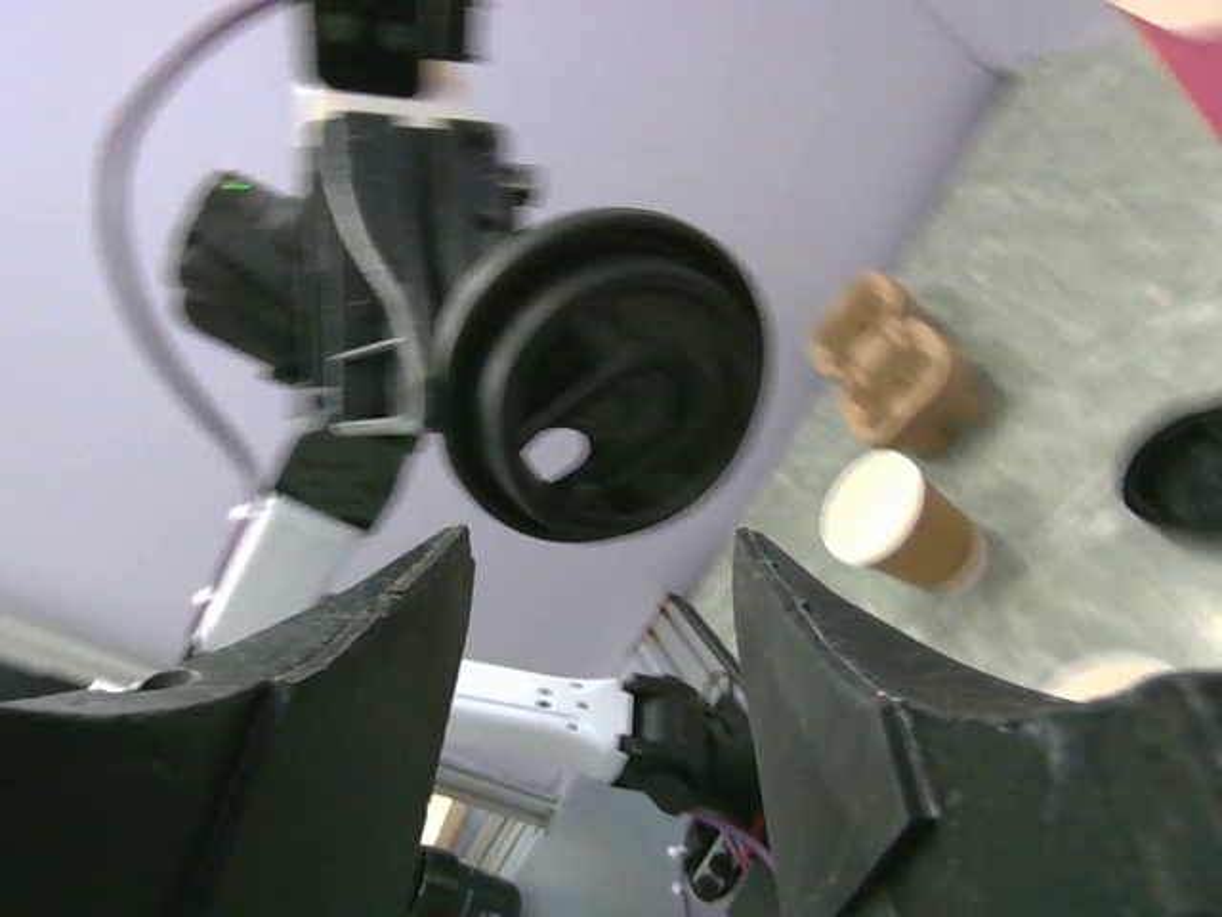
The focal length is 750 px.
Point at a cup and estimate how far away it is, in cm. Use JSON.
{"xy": [888, 524], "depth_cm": 52.8}
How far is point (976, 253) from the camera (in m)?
0.74
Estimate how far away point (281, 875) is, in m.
0.07
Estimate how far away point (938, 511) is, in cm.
52.7
